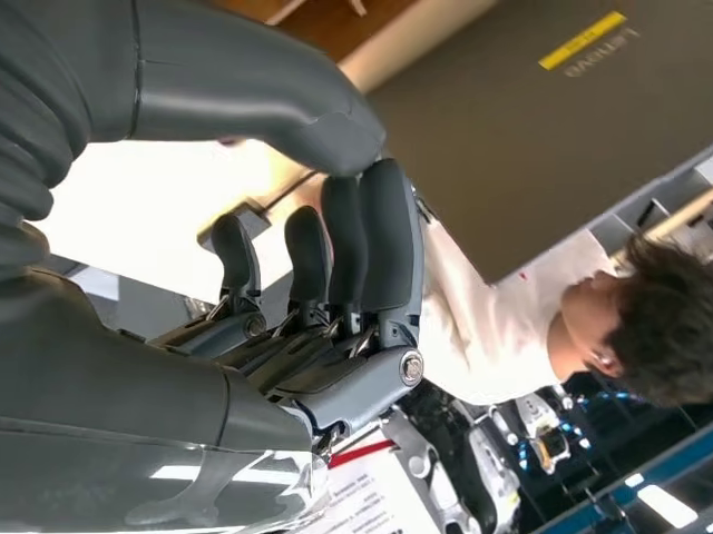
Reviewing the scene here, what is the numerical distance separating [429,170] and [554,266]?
617 millimetres

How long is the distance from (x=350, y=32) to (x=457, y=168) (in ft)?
0.539

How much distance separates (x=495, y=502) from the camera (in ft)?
5.971

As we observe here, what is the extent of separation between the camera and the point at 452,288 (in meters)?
0.928

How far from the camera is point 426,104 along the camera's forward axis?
1.375ft

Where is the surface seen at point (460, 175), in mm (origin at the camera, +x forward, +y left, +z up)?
(366, -81, 71)

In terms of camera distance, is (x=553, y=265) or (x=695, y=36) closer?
(x=695, y=36)

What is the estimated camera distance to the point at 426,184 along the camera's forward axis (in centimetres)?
37.8

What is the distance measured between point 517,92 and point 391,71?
0.129 m

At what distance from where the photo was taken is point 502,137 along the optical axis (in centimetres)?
36.5

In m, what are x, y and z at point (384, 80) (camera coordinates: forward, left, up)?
(0.459, -0.028, 0.178)

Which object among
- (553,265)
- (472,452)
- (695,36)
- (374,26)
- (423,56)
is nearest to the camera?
(374,26)

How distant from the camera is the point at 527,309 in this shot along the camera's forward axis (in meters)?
0.903

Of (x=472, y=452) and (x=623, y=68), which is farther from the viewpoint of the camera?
(x=472, y=452)

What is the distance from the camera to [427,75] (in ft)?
1.430

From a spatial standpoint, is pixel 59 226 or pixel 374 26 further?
pixel 59 226

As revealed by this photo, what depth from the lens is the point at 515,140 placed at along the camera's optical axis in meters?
0.358

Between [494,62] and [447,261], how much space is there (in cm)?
56.2

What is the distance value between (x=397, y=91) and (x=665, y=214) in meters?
2.562

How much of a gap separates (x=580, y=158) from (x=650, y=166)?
0.143ft

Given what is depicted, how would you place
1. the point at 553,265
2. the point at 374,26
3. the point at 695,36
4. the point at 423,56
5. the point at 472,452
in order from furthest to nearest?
1. the point at 472,452
2. the point at 553,265
3. the point at 423,56
4. the point at 695,36
5. the point at 374,26

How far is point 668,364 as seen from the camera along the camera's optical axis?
66.9 cm

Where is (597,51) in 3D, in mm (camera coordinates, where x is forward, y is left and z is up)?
(361, -187, 167)
